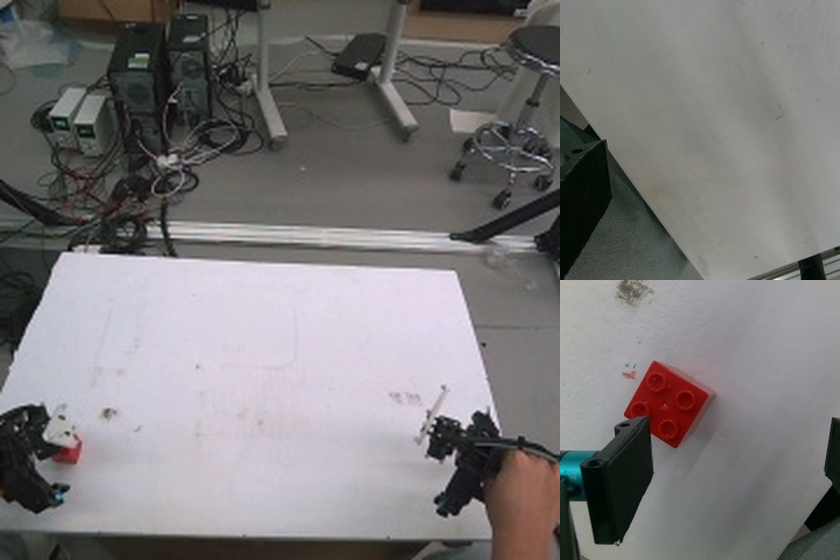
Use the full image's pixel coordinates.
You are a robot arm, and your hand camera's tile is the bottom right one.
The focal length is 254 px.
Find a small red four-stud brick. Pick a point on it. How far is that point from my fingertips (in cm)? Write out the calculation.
Where the fingertips would meet: at (737, 434), depth ≈ 11.2 cm
Small red four-stud brick: at (667, 404), depth ≈ 11.9 cm
Forward = object depth − fingertip depth = 11.9 − 11.2 = 0.7 cm
Right of the fingertips ≈ -3.2 cm
Down from the fingertips ≈ -1.4 cm
Total distance = √(forward² + right² + down²) = √(0.7² + (-3.2)² + (-1.4)²) = 3.6 cm
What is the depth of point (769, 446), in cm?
15.1
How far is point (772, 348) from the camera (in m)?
0.15
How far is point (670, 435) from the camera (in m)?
0.12
